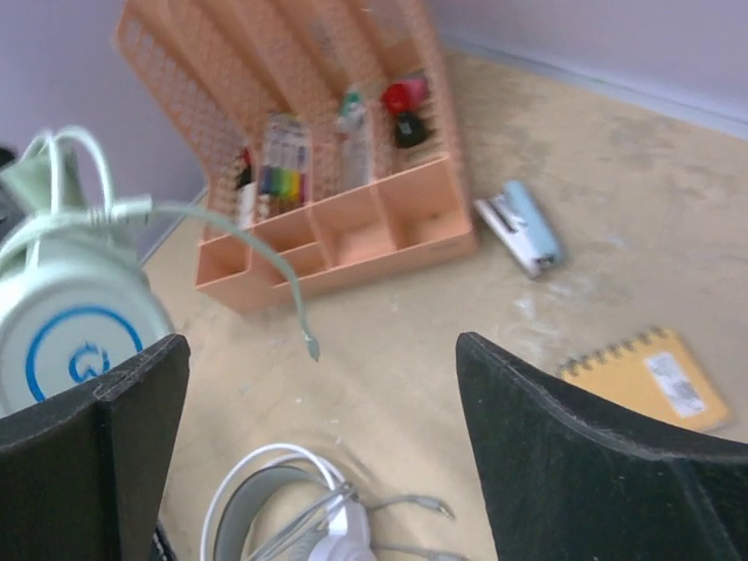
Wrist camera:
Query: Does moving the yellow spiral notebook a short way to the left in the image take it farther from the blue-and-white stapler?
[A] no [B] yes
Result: A
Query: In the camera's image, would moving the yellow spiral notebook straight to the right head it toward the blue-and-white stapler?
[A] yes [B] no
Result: B
